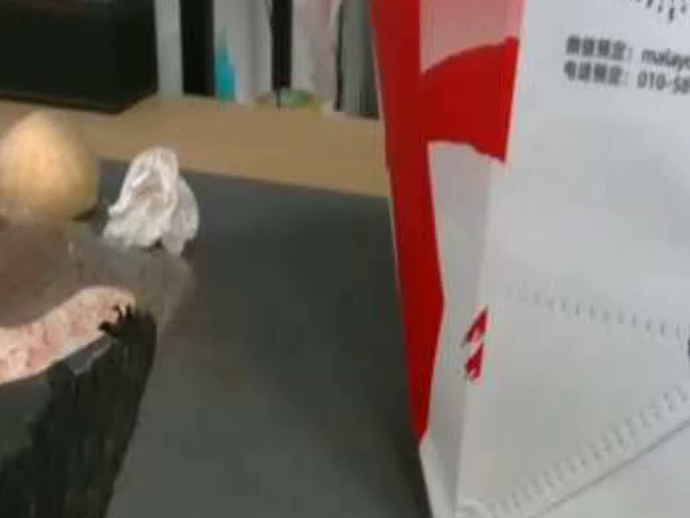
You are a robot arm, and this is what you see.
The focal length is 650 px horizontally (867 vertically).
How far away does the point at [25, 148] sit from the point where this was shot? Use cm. 51.4 centimeters
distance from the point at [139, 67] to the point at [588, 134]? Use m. 0.741 meters
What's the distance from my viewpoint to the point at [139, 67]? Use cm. 85.7 centimeters
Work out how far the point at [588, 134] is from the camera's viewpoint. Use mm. 217 millimeters
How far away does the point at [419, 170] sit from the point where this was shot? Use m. 0.263 meters
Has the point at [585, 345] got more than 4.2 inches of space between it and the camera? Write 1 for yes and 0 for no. 1
